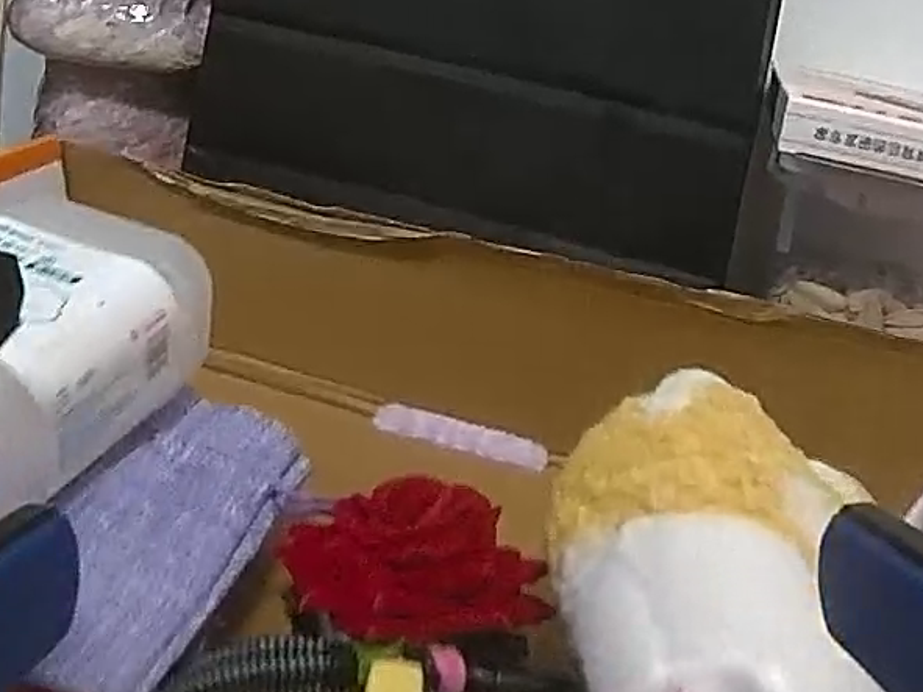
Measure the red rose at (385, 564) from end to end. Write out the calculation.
Real span: about 4.9 cm
Edges: (291, 580), (503, 546)
Span in pixels = sqrt((503 - 291)^2 + (580 - 546)^2) = 215 px
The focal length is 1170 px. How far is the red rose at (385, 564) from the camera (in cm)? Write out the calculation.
Distance from the camera = focal length * real span / span in pixels = 1170 * 4.9 / 215 = 26.7 cm
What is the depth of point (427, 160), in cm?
50.9
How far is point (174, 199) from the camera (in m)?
0.387
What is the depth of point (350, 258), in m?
0.372
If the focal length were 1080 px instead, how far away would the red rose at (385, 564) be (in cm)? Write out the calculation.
Distance from the camera = focal length * real span / span in pixels = 1080 * 4.9 / 215 = 24.6 cm
